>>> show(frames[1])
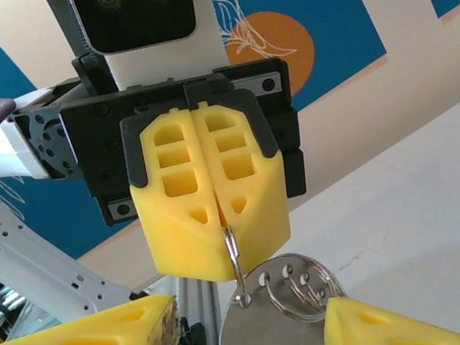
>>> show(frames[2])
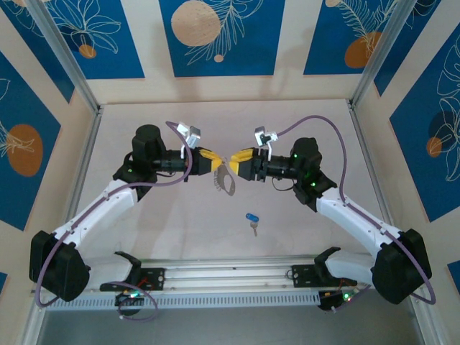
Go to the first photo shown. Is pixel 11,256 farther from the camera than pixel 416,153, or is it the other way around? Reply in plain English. Out of pixel 11,256 and pixel 416,153, the one further from the camera is pixel 416,153.
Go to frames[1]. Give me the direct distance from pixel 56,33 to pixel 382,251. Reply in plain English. The real-world distance between pixel 56,33 and pixel 382,251 is approximately 0.592 m.
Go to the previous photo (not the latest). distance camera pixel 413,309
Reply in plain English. The camera is separated from pixel 413,309 by 0.422 m.
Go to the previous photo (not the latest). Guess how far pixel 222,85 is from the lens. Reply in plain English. The camera sees pixel 222,85 at a depth of 0.160 m.
